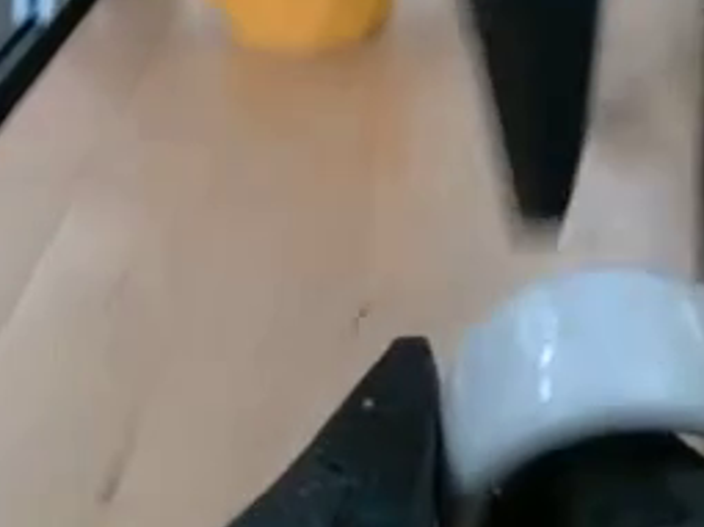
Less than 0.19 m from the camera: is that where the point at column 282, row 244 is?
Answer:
No.
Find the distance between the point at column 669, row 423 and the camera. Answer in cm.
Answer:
7.8 cm.
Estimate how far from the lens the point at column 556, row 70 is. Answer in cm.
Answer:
12.2 cm.
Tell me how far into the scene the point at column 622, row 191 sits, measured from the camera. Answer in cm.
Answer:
26.8 cm.
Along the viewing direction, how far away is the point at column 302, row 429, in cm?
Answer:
20.8 cm.
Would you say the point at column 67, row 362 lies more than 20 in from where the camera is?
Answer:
No.
